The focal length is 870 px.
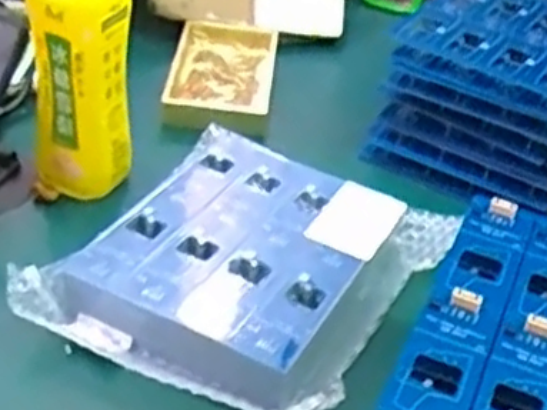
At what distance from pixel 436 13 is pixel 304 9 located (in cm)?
20.6

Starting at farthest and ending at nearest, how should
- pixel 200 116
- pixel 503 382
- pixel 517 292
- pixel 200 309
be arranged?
pixel 200 116
pixel 200 309
pixel 517 292
pixel 503 382

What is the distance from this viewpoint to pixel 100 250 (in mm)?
596

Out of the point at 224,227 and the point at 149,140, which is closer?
the point at 224,227

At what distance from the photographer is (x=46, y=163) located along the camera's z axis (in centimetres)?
69.0

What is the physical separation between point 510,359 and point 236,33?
1.935 ft

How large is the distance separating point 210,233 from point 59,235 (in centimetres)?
16.1

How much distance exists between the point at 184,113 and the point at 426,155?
22.5 centimetres

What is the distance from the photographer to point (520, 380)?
421 mm

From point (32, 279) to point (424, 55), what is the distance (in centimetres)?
38.2

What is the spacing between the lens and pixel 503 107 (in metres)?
0.714

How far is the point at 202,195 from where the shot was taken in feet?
2.126

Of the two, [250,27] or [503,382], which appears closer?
[503,382]

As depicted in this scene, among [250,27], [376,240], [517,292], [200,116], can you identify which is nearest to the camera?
[517,292]

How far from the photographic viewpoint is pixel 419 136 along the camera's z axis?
0.767 m

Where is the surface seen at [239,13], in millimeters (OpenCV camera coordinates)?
(-37, -209, 955)

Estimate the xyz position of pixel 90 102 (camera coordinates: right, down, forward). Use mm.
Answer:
(-134, -76, 655)

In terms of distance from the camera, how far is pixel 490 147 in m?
0.736

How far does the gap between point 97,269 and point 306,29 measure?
0.460 m

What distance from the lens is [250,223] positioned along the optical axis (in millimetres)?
627

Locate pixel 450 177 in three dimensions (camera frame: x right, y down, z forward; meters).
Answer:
(0.158, -0.024, 0.766)

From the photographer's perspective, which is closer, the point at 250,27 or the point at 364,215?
the point at 364,215

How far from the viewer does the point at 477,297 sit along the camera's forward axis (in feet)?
1.509
